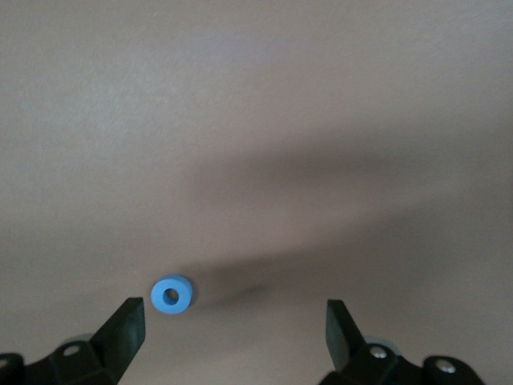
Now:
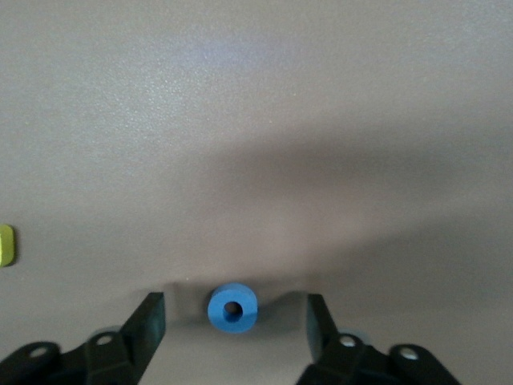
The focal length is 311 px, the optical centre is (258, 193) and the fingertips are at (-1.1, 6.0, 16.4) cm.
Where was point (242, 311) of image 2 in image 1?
[178, 296]
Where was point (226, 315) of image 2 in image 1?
[166, 299]
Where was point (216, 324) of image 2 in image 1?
[158, 306]
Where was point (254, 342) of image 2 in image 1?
[190, 320]
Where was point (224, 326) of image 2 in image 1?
[163, 308]
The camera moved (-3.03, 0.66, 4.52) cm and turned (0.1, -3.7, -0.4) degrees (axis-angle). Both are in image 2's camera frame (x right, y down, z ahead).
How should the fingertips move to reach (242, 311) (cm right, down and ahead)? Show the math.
Match in image 1: (178, 296)
Lens distortion: small
Without the rotation = (178, 296) rotated by (-0.1, 3.7, 0.4) degrees = (198, 295)
Shift in x = 198 − 242 = -44 px
Pixels from centre = 198 − 258 = -60 px
Depth = (focal length × move right − pixels from centre × move ahead) ÷ shift = (311 × (-3.03) − (-60) × 4.52) ÷ (-44) = (-942.33 − (-271.2)) ÷ (-44) = -671.13 ÷ (-44) = 15.3 cm
Right of the camera = (x − centre x) × depth ÷ focal length = (242 − 258) × 15.3 ÷ 311 = -0.8 cm
Down from the camera = (y − centre y) × depth ÷ focal length = (311 − 193) × 15.3 ÷ 311 = 5.8 cm
Offset = (right, down, depth) − fingertips = (-0.8, 5.8, 15.3) − (-1.1, 6.0, 16.4) = (0.3, -0.2, -1.1) cm
Would the fingertips close on that exact spot? yes
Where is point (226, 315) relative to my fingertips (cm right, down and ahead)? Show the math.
Match in image 1: (166, 299)
Lens distortion: small
Without the rotation = (166, 299) rotated by (-0.1, 3.7, 0.4) degrees = (187, 297)
Shift in x = 187 − 226 = -39 px
Pixels from centre = 187 − 258 = -71 px
Depth = (focal length × move right − pixels from centre × move ahead) ÷ shift = (311 × (-3.03) − (-71) × 4.52) ÷ (-39) = (-942.33 − (-320.92)) ÷ (-39) = -621.41 ÷ (-39) = 15.9 cm
Right of the camera = (x − centre x) × depth ÷ focal length = (226 − 258) × 15.9 ÷ 311 = -1.6 cm
Down from the camera = (y − centre y) × depth ÷ focal length = (315 − 193) × 15.9 ÷ 311 = 6.2 cm
Offset = (right, down, depth) − fingertips = (-1.6, 6.2, 15.9) − (-1.1, 6.0, 16.4) = (-0.5, 0.2, -0.5) cm
Would the fingertips close on that exact spot? yes
